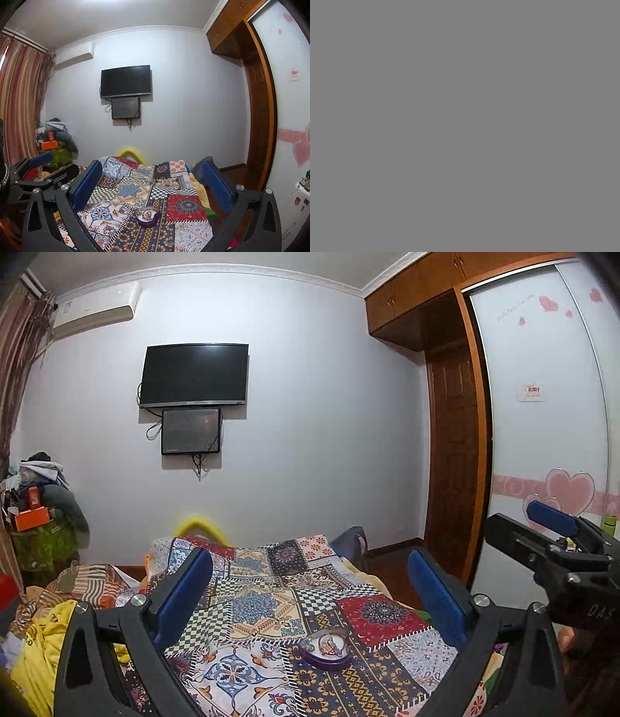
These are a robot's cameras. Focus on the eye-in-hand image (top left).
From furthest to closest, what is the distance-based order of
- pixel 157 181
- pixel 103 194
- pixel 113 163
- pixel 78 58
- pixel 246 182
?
pixel 78 58 > pixel 246 182 > pixel 113 163 > pixel 157 181 > pixel 103 194

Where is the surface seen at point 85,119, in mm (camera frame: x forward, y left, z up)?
(1646, 1010, 142)

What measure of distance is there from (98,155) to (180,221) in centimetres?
165.3

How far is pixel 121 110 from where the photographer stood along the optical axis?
5.122 feet

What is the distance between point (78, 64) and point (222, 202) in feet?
7.591

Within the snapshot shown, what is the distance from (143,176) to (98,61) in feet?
5.895

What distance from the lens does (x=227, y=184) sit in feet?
0.294

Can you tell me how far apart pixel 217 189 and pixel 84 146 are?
1.958 meters

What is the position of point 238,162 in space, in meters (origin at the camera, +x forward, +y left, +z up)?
(1.688, -1.586, -0.632)

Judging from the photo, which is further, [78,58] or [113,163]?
[78,58]

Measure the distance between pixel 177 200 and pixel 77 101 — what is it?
1903mm

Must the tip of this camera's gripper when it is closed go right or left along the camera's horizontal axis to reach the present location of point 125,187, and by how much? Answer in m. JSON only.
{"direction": "left", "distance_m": 0.142}

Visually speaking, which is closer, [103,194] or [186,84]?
[103,194]

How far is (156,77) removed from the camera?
1.587m

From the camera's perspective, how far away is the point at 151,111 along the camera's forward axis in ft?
5.337

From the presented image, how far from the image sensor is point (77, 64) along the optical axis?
157.5cm

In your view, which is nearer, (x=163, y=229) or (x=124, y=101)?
(x=163, y=229)

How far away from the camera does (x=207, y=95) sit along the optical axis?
5.230 ft

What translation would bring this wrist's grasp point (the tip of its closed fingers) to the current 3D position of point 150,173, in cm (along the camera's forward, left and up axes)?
(80.4, 0.4, -33.0)

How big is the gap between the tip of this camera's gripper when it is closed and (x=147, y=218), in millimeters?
351

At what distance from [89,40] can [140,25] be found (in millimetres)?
964

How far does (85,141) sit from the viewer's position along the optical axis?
167.4 cm

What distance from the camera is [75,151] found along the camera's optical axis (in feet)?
5.437

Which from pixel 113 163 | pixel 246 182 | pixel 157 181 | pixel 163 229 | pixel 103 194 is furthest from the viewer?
pixel 246 182

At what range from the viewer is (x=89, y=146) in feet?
5.513

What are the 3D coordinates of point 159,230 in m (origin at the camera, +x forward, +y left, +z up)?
(0.293, -0.028, -0.342)

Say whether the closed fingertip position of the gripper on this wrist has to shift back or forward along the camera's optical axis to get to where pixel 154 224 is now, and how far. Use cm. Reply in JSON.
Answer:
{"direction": "forward", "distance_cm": 19.2}
